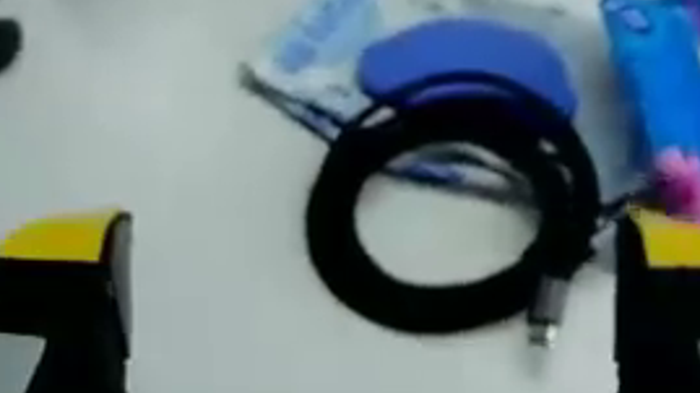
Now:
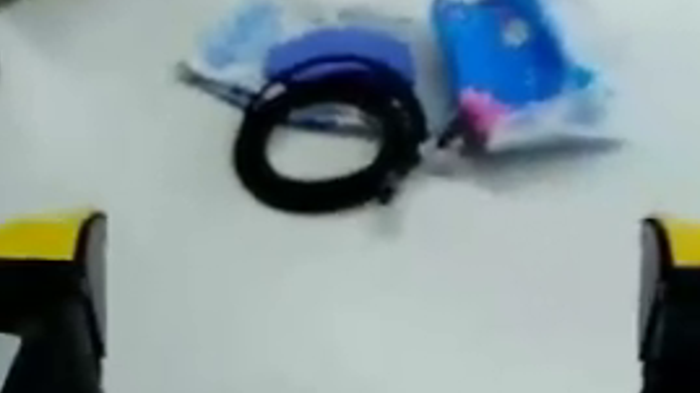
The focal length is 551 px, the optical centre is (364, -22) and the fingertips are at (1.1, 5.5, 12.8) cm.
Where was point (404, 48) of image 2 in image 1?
[556, 57]
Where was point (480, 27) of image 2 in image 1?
[667, 39]
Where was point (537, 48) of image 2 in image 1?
out of view
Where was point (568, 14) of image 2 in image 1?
out of view
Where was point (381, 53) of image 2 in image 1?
[525, 68]
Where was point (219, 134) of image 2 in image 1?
[291, 177]
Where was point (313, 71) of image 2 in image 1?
[432, 93]
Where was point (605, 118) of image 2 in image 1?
out of view
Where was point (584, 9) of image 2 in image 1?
out of view
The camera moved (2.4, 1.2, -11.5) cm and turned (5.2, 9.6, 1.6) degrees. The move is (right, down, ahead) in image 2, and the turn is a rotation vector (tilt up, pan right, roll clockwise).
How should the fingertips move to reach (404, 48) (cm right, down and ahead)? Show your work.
In image 1: (556, 57)
Lens distortion: too large to triangulate
Depth: about 38.2 cm
Right of the camera = (x - centre x) * depth / focal length = (404 - 364) * 38.2 / 551 = 2.8 cm
Down from the camera = (y - centre y) * depth / focal length = (48 - (-22)) * 38.2 / 551 = 4.9 cm
Offset = (right, down, depth) - fingertips = (2.8, 4.9, 38.2) - (1.1, 5.5, 12.8) = (1.7, -0.6, 25.4) cm
If I closed now, would that point be between the fingertips? no
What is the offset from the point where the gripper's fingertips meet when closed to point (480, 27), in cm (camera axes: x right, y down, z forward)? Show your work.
In image 1: (667, 39)
Lens distortion: too large to triangulate
Depth: about 34.4 cm
Right of the camera = (x - centre x) * depth / focal length = (480 - 364) * 34.4 / 551 = 7.2 cm
Down from the camera = (y - centre y) * depth / focal length = (27 - (-22)) * 34.4 / 551 = 3.1 cm
Offset = (right, down, depth) - fingertips = (7.2, 3.1, 34.4) - (1.1, 5.5, 12.8) = (6.1, -2.4, 21.6) cm
If I closed now, would that point be between the fingertips? no
